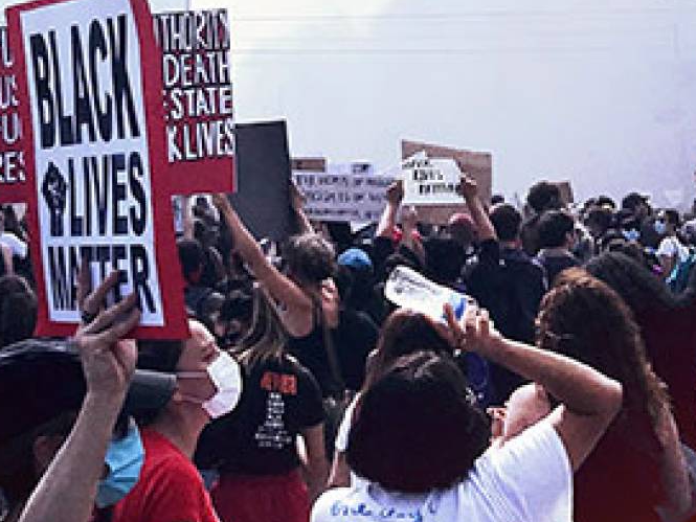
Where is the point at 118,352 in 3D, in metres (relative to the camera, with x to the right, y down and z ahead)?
(-0.41, 0.16, 2.47)

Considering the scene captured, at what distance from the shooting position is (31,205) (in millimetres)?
3037

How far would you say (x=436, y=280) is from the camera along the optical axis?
8853mm

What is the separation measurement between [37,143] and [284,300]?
2.58m

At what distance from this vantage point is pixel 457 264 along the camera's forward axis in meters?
8.60

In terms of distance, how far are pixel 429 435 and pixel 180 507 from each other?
61 centimetres

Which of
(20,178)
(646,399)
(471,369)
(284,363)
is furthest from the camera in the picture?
(471,369)

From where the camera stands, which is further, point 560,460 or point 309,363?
point 309,363

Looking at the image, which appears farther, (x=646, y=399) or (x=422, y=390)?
(x=646, y=399)

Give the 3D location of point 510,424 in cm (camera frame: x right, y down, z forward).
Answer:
(44, 45, 391)

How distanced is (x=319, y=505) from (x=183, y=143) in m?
4.31

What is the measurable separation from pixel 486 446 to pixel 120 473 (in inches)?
32.7

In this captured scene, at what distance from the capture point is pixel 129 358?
248cm

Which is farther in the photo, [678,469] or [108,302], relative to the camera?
[678,469]

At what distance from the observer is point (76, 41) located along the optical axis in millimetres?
2906

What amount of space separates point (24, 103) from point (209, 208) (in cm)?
1122

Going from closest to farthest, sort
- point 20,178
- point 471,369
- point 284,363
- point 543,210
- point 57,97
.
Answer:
point 57,97 < point 284,363 < point 20,178 < point 471,369 < point 543,210

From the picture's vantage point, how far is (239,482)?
4.59 metres

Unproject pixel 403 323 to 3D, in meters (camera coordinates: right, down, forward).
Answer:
(0.16, 0.19, 4.23)

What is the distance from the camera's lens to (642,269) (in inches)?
207

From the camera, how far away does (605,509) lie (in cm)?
404

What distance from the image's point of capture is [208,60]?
8.36 m

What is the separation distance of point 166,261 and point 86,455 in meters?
0.46
